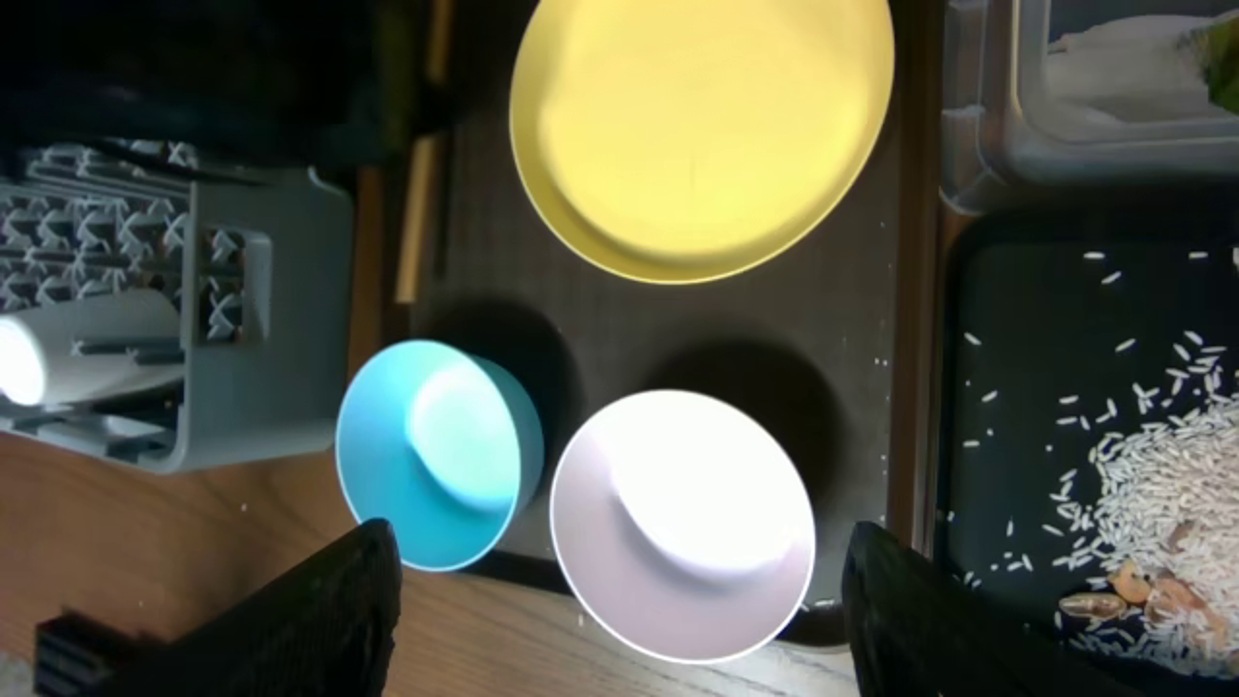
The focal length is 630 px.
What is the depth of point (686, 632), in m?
0.29
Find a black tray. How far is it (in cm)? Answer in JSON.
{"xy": [771, 339], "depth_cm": 30.1}
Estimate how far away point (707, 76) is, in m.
0.31
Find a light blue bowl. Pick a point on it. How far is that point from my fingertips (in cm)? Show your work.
Where the fingertips would meet: pixel (612, 576), depth ≈ 9.5 cm
Light blue bowl: pixel (440, 457), depth ≈ 37.7 cm
Ahead = object depth − fingertip depth = 37.7 − 9.5 = 28.2 cm
Right of the fingertips ≈ -10.4 cm
Down from the fingertips ≈ 3.2 cm
Straight-line distance = √(ahead² + right² + down²) = √(28.2² + (-10.4)² + 3.2²) = 30.2 cm
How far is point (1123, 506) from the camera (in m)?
0.25
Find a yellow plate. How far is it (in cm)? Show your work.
Location: (699, 105)
Edges: (513, 142), (874, 142)
Span in pixels = 874 − 513 = 361 px
Actual span ≈ 17.8 cm
Distance from the camera = focal length × actual span / span in pixels = 630 × 17.8 / 361 = 31.1 cm
